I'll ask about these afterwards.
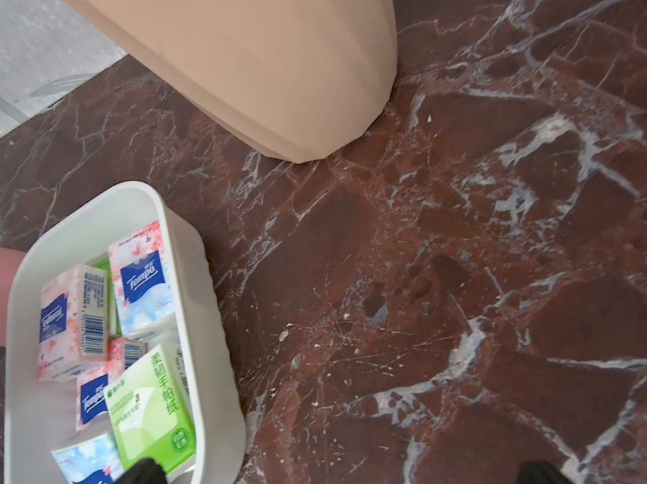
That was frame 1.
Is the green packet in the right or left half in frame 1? Left
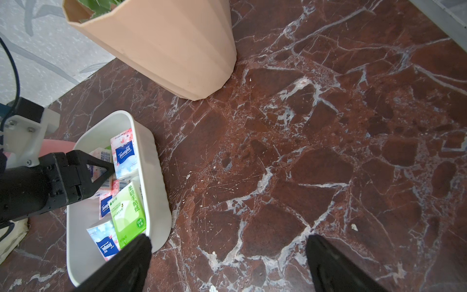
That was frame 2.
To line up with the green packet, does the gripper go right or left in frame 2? Left
